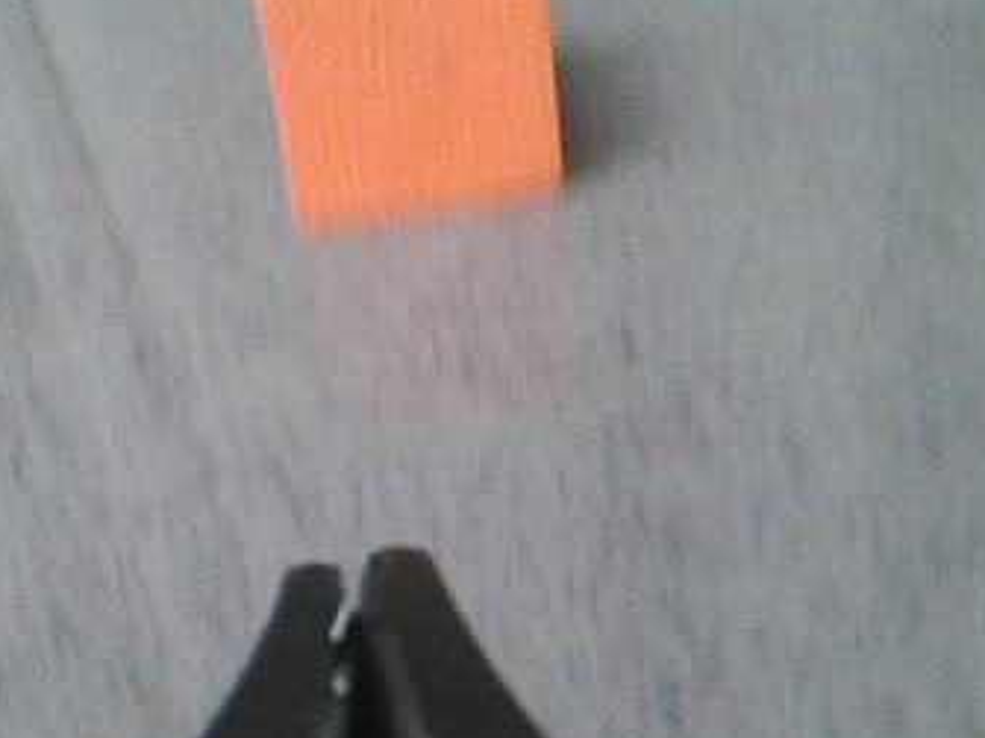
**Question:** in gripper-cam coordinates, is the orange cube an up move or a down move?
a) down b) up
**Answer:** b) up

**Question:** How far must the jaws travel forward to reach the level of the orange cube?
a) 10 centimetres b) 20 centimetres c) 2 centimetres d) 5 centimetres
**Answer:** b) 20 centimetres

